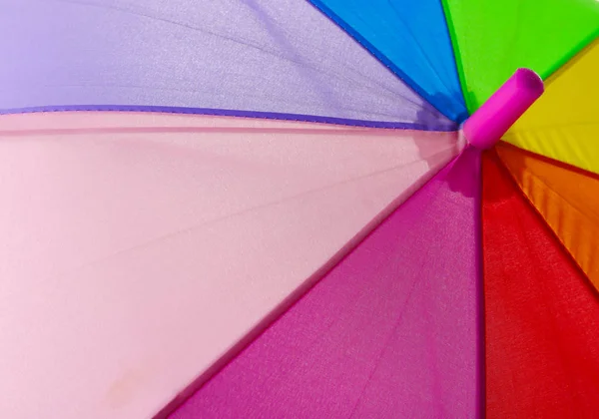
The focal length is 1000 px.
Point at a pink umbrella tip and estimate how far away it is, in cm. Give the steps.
Location: (503, 109)
Opposite edges: (469, 142), (537, 74)
Size in the image = √((537 − 469)² + (142 − 74)²) = 96 px
Physical size ≈ 5.5 cm
Distance from the camera = focal length × physical size ÷ size in the image = 1000 × 5.5 ÷ 96 = 57.3 cm
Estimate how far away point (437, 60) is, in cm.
62.6
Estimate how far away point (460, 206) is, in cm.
59.3
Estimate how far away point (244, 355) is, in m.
0.554
